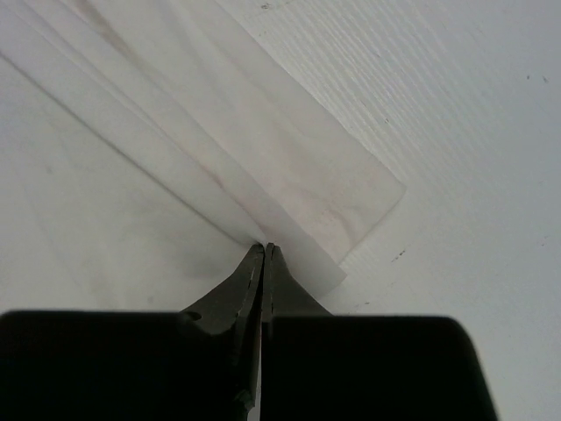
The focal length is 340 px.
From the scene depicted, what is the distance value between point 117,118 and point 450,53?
187 millimetres

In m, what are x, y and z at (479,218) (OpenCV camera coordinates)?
(0.113, 0.002, 0.193)

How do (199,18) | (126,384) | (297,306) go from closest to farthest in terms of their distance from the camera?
(126,384) → (297,306) → (199,18)

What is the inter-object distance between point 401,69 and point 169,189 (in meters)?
0.144

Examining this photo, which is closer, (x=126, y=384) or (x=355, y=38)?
(x=126, y=384)

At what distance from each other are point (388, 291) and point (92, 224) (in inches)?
6.49

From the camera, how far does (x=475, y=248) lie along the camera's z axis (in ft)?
0.633

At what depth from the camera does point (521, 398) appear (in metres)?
0.194

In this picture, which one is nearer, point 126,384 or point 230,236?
point 126,384

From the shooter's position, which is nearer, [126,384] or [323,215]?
[126,384]

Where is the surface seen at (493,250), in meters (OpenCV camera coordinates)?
(0.121, 0.020, 0.193)

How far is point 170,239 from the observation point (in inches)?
7.23

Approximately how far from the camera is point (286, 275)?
0.106 metres

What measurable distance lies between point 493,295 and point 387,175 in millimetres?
91

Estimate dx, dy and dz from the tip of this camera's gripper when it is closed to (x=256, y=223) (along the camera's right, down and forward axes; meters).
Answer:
(-0.007, -0.013, 0.034)

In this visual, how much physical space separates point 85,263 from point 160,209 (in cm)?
5.0

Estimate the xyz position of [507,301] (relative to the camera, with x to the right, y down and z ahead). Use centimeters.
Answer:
(12.9, 4.9, 19.4)

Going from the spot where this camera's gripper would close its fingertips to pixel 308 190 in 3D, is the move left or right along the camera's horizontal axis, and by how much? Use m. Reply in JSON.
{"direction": "right", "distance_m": 0.022}

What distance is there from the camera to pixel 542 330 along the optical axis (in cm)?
19.5

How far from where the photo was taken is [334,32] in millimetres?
190

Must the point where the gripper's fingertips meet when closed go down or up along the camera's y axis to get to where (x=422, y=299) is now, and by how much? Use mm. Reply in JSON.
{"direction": "down", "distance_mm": 30}

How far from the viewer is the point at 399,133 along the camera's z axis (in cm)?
19.1

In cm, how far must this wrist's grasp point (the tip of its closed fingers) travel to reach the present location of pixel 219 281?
4.9

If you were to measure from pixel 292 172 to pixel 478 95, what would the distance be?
11.6cm

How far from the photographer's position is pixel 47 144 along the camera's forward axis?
0.180m

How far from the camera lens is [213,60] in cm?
17.9

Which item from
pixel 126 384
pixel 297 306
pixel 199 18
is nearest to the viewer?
pixel 126 384
